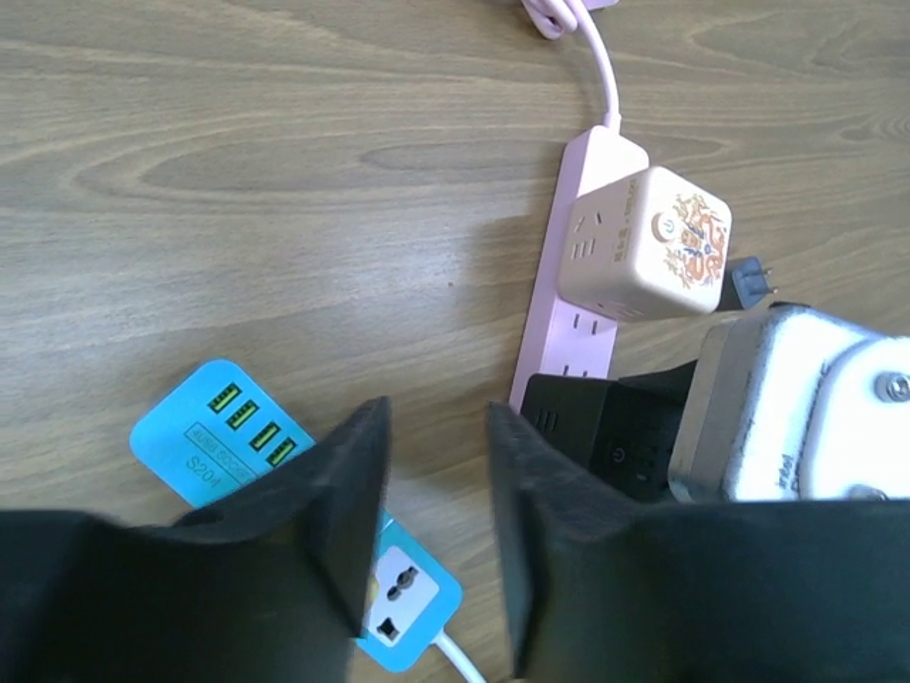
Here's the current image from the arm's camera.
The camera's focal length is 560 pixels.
> To spot the cream cube adapter near the end of an edge-to-edge sweep of the photo, should the sweep begin at the left or right edge?
a) left
b) right
a
> From the camera's view, would pushing the pink power strip on its left side make it slide toward the plug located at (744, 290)?
a) yes
b) no
a
> Suppose the plug and the pink power strip swapped spots. In the image, which side of the plug would the pink power strip then be on: right or left?
a) left
b) right
b
> Is a left pan the correct fix for the cream cube adapter being off-centre?
a) yes
b) no
b
> If a photographer sorted just the plug and the cream cube adapter into near and far layers, would the cream cube adapter go in the foreground or the background?
a) the background
b) the foreground
b
> Which would a tape measure from the camera show a bigger reading for, the cream cube adapter or the plug?
a) the cream cube adapter
b) the plug
b
